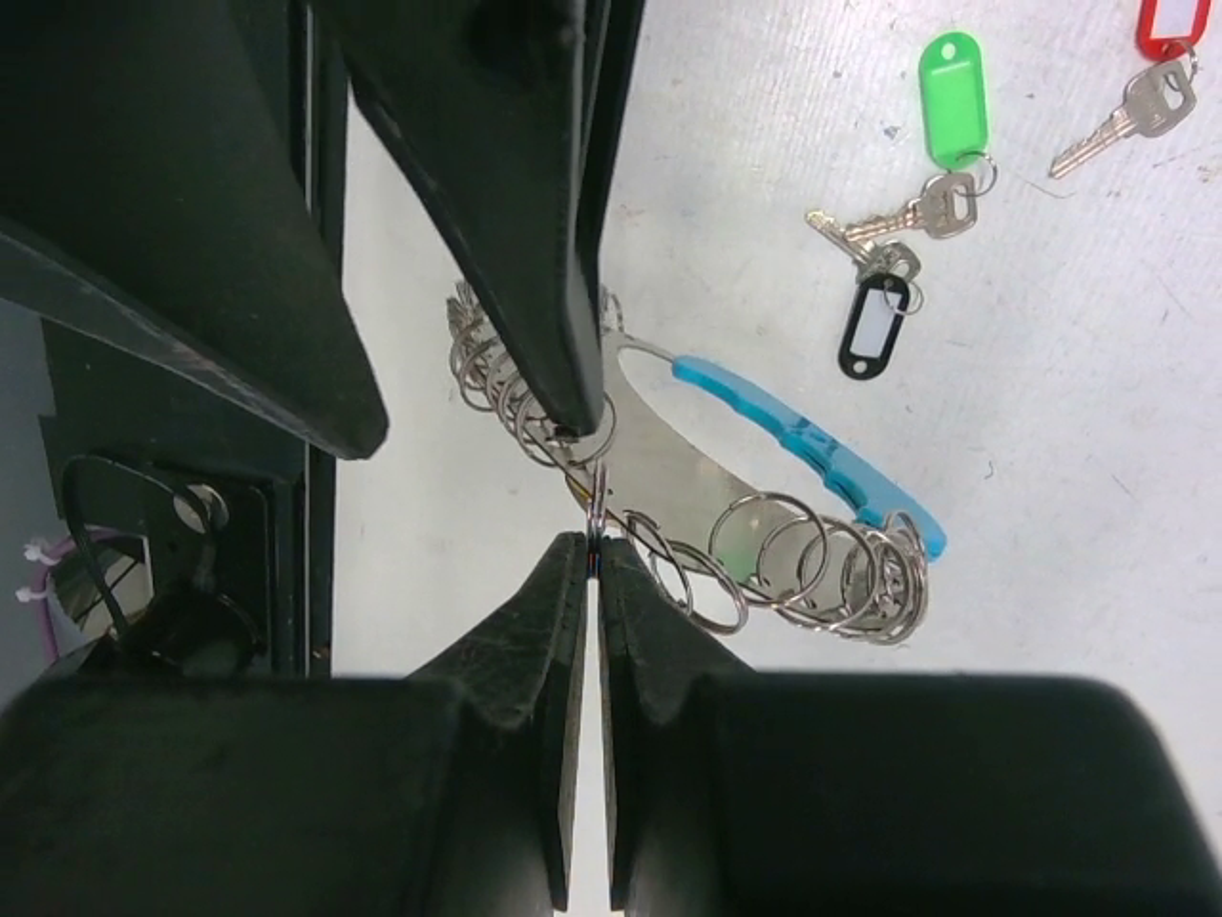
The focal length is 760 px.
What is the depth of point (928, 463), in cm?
35.6
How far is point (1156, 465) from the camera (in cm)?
34.5
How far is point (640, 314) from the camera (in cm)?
33.9
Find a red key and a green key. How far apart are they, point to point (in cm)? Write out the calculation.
Red key: at (1146, 79), depth ≈ 28.0 cm
Green key: at (949, 98), depth ≈ 28.8 cm
Gap across the image ≈ 7.1 cm
Depth gap = 28.8 - 28.0 = 0.8 cm
Total distance = sqrt(gap across the image^2 + depth gap^2) = sqrt(7.1^2 + 0.8^2) = 7.1 cm
